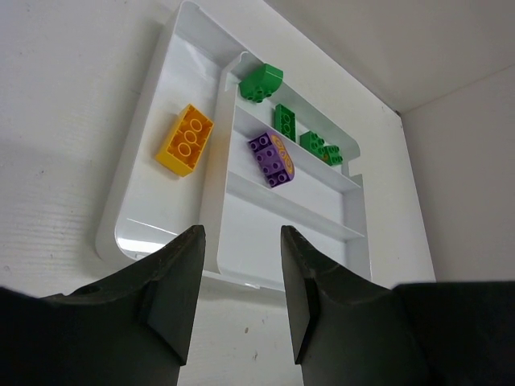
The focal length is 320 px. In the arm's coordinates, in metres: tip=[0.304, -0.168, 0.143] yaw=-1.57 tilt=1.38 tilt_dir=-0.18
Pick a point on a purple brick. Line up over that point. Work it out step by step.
Purple brick: at (272, 157)
Spot straight below the gripper: (131, 273)
Offset right in the picture ≈ 0.132 m
Offset up in the picture ≈ 0.144 m
Picture right, in the arm's axes = (cos(yaw), sin(yaw)) = (cos(-1.57), sin(-1.57)) = (0.001, -1.000)
Picture up, in the arm's axes = (-sin(yaw), cos(yaw)) = (1.000, 0.001)
Move = offset right × picture right + offset up × picture up = 0.132 × (0.001, -1.000) + 0.144 × (1.000, 0.001) = (0.144, -0.132) m
Target = tip + move = (0.304, -0.168) + (0.144, -0.132) = (0.448, -0.300) m
Distance to move = √(0.144² + (-0.132)²) = 0.195 m
Lined up before moving (within 0.02 m)? 0.195 ≥ 0.02, so no
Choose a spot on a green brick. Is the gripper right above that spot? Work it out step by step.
Green brick: at (283, 117)
Spot straight below the gripper: (131, 273)
Offset right in the picture ≈ 0.166 m
Offset up in the picture ≈ 0.225 m
Picture right, in the arm's axes = (cos(yaw), sin(yaw)) = (cos(-1.57), sin(-1.57)) = (0.001, -1.000)
Picture up, in the arm's axes = (-sin(yaw), cos(yaw)) = (1.000, 0.001)
Move = offset right × picture right + offset up × picture up = 0.166 × (0.001, -1.000) + 0.225 × (1.000, 0.001) = (0.225, -0.166) m
Target = tip + move = (0.304, -0.168) + (0.225, -0.166) = (0.529, -0.334) m
Distance to move = √(0.225² + (-0.166)²) = 0.280 m
Lined up (within 0.02 m)? 0.280 ≥ 0.02, so no
